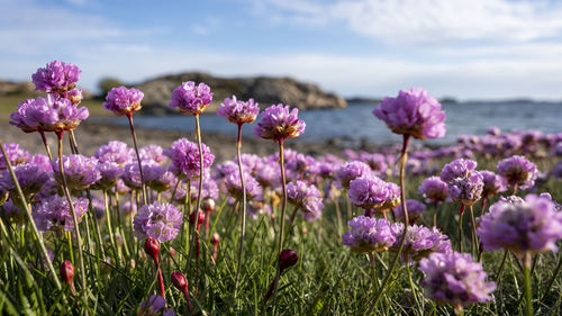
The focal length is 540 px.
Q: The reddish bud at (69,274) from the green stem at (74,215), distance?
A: About 0.021 m.
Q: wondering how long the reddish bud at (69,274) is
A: About 0.012 m.
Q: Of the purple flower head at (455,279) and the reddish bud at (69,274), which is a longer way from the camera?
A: The reddish bud.
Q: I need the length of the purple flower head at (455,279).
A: About 0.022 m.
